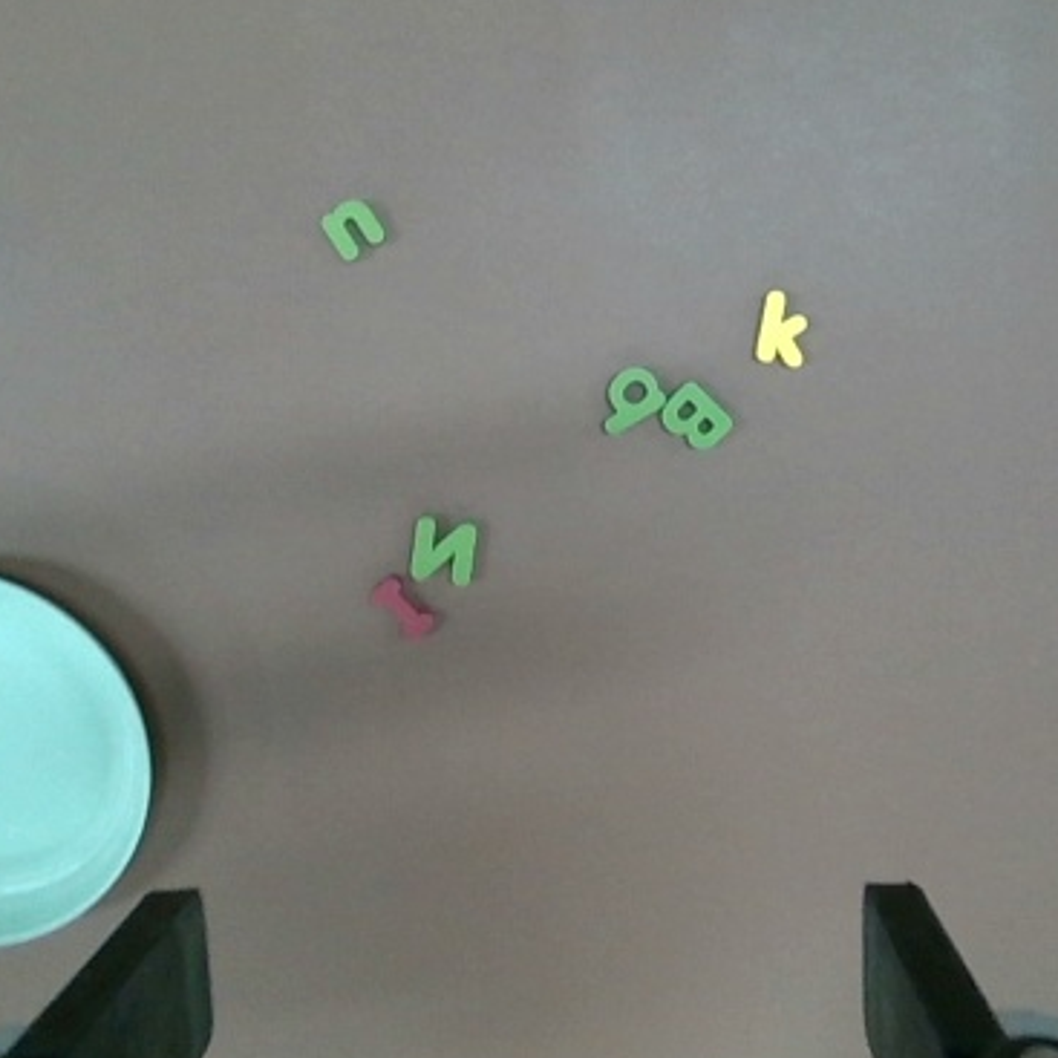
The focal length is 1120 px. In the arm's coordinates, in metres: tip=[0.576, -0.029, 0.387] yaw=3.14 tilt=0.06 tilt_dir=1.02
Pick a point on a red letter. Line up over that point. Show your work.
Red letter: pixel (402, 612)
Going straight down, the gripper lands at: (607, 484)
Gap right in the image ≈ -0.102 m
Gap up in the image ≈ -0.061 m
Image right, in the arm's axes = (cos(yaw), sin(yaw)) = (cos(3.14), sin(3.14)) = (-1.000, 0.002)
Image up, in the arm's axes = (-sin(yaw), cos(yaw)) = (-0.002, -1.000)
Move = gap right * image right + gap up * image up = -0.102 * (-1.000, 0.002) + (-0.061) * (-0.002, -1.000) = (0.102, 0.061) m
Target = tip + move = (0.576, -0.029) + (0.102, 0.061) = (0.678, 0.032) m
Distance to move = sqrt(0.102^2 + 0.061^2) = 0.119 m
Lined up to begin with (within 0.02 m)? 0.119 >= 0.02, so no
